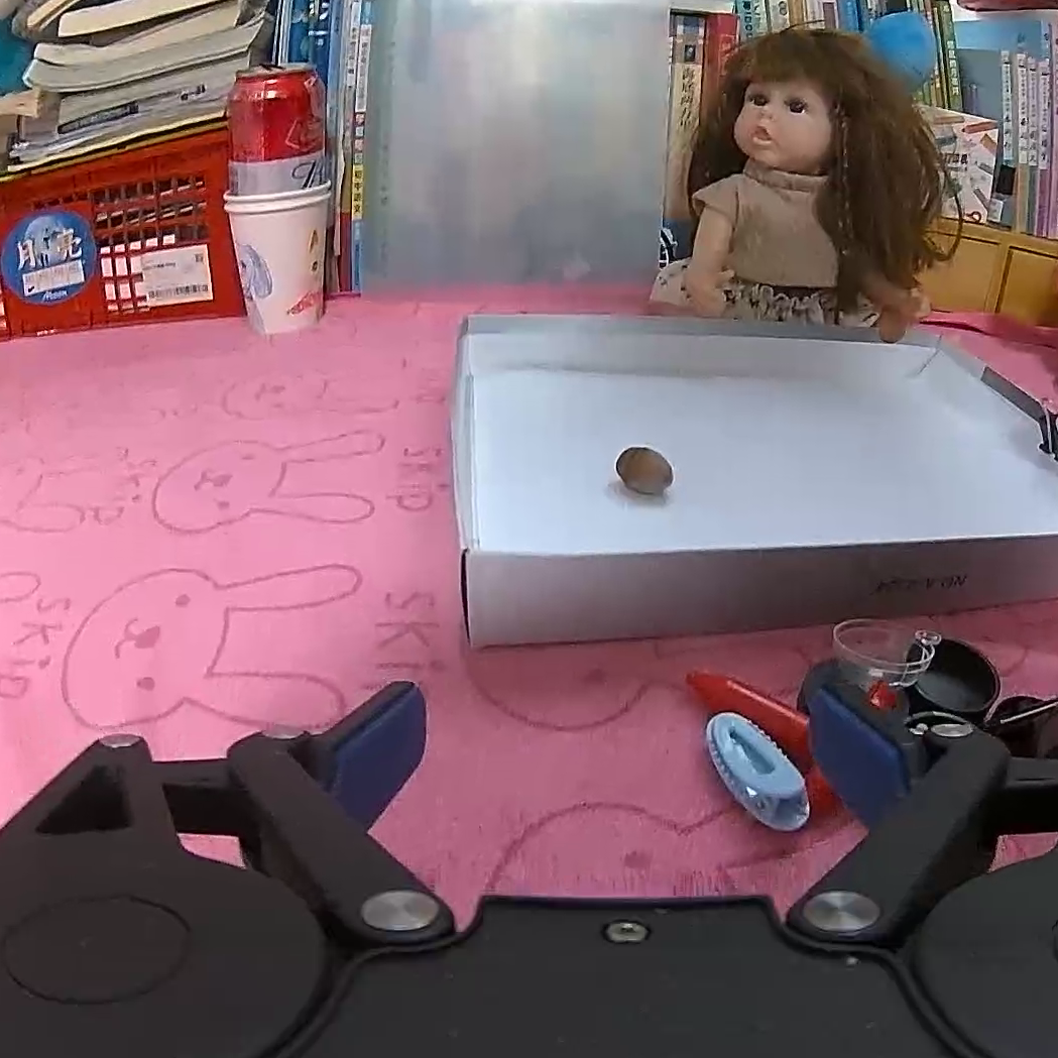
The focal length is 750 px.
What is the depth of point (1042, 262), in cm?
59.0
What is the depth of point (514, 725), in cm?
20.3
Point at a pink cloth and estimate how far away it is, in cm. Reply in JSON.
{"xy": [194, 533], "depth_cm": 26.4}
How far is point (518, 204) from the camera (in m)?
0.530
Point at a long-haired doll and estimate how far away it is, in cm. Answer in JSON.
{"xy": [816, 163], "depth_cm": 44.9}
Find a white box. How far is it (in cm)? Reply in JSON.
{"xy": [849, 473], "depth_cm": 34.3}
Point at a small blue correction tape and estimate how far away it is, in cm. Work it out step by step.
Location: (748, 759)
Edges: (731, 794), (781, 751)
Apparent size = sqrt((781 - 731)^2 + (794 - 751)^2) = 66 px
True size ≈ 1.7 cm
Depth = focal length * true size / apparent size = 750 * 1.7 / 66 = 19.3 cm
